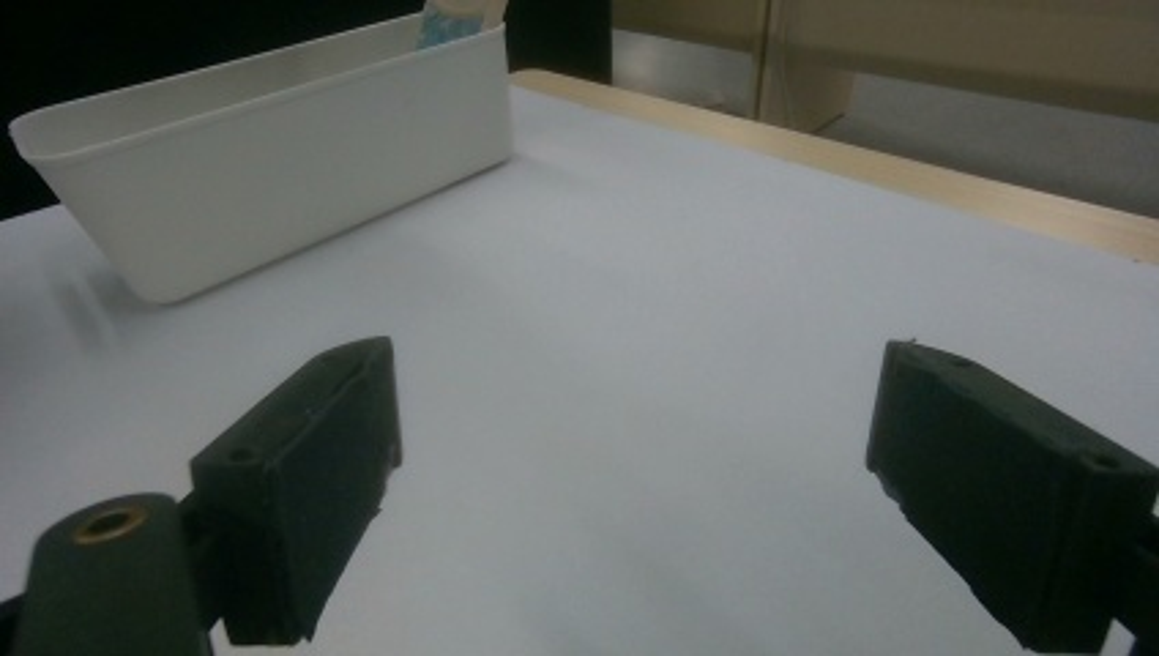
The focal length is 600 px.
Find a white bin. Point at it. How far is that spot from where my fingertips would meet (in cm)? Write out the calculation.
Where the fingertips would meet: pixel (625, 363), depth ~ 11.2 cm
White bin: pixel (222, 162), depth ~ 31.6 cm
Forward = object depth - fingertip depth = 31.6 - 11.2 = 20.4 cm
Right of the fingertips ~ -19.9 cm
Down from the fingertips ~ -9.5 cm
Distance = sqrt(forward**2 + right**2 + down**2) = sqrt(20.4**2 + (-19.9)**2 + (-9.5)**2) = 30.0 cm
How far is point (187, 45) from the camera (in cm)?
73.2
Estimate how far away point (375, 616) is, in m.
0.191
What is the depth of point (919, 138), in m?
1.917
